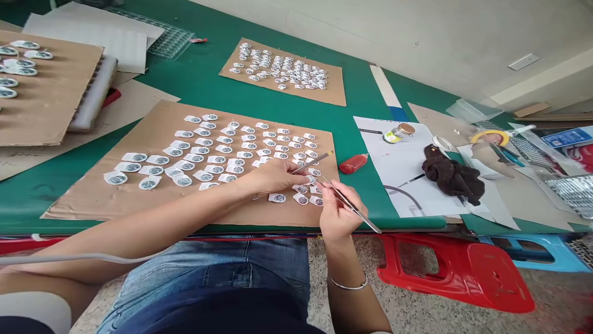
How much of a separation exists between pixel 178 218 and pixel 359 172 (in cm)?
37.0

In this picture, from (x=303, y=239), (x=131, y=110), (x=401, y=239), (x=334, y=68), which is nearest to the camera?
(x=131, y=110)

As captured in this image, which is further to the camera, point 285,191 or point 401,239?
point 401,239

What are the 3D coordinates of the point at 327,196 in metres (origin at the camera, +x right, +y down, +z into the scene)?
(0.047, 0.058, 0.237)

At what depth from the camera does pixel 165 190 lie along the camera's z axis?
9.49 inches

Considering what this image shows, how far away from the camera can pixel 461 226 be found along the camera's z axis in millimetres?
445

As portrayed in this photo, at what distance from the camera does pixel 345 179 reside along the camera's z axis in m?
0.373

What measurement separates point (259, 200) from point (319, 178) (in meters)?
0.143

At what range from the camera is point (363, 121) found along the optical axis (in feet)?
1.703

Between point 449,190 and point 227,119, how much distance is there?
62.7 cm

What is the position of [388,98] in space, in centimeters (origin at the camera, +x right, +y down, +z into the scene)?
(38.8, -38.0, 65.2)

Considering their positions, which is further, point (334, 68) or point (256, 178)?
point (334, 68)

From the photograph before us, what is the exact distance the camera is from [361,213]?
0.699ft

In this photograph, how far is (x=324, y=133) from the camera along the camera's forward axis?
0.427 meters

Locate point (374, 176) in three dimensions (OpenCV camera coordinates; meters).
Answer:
(0.200, 0.032, 0.405)

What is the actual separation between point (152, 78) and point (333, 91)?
0.529 metres

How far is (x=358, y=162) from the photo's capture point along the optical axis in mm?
363

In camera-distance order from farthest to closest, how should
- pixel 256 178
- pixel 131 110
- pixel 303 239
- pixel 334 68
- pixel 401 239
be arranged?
pixel 401 239, pixel 334 68, pixel 303 239, pixel 131 110, pixel 256 178

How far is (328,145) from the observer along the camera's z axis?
0.410 meters

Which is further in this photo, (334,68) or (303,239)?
(334,68)

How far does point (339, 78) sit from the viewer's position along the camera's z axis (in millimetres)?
614

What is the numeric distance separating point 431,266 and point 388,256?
1.936 ft

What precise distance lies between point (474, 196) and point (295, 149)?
1.640 ft
